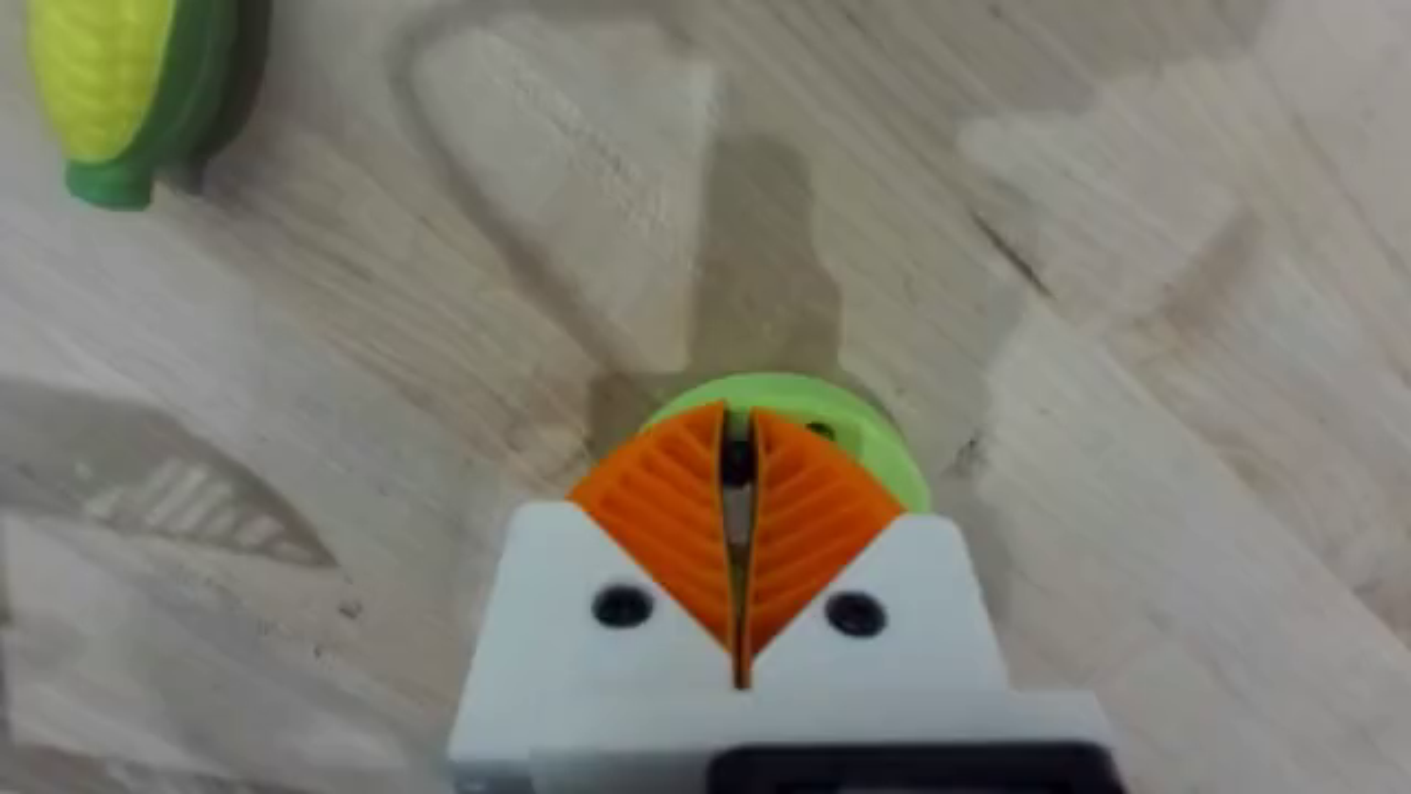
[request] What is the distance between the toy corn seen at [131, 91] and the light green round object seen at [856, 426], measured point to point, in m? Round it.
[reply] 0.17 m
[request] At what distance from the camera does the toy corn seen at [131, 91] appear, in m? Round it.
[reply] 0.16 m
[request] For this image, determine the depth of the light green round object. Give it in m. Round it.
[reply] 0.19 m
